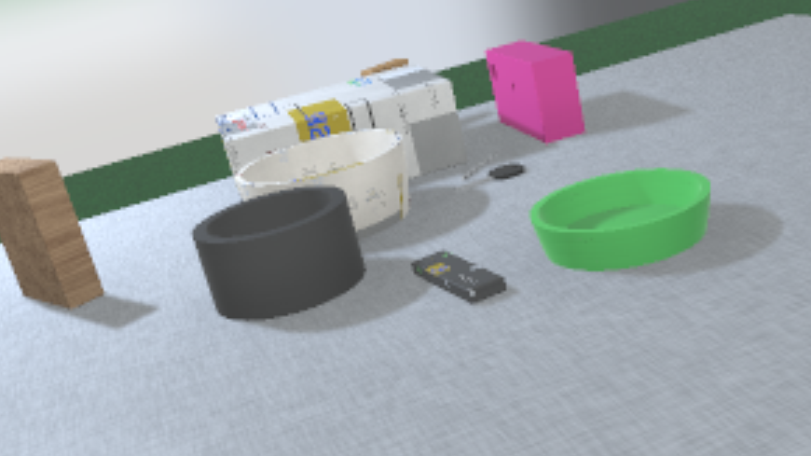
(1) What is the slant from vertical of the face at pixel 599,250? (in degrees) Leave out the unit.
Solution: 13
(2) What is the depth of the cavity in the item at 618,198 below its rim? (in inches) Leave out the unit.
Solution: 0.8
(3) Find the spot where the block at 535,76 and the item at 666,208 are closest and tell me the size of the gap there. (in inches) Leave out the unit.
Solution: 7.6
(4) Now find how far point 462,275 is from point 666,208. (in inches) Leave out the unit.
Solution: 5.1
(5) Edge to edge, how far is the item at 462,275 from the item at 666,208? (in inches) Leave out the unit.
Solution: 1.3
